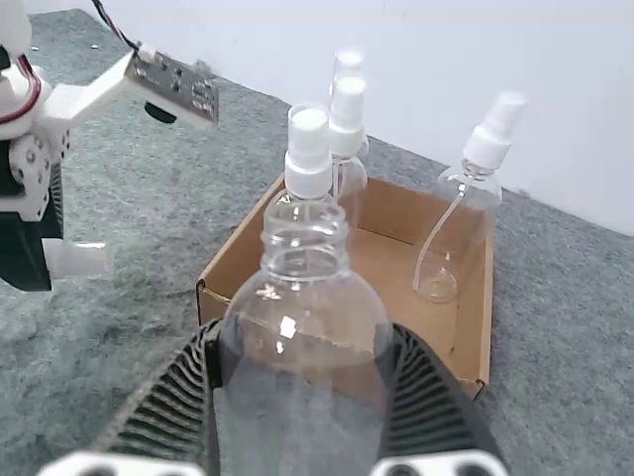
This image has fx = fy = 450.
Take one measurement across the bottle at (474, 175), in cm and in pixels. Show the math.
True size ≈ 15.0 cm
Edge pixels: (427, 298), (507, 92)
Size in pixels = sqrt((507 - 427)^2 + (298 - 92)^2) = 221 px
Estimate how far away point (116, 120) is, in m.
0.45
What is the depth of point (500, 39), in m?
0.39
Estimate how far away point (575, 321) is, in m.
0.33
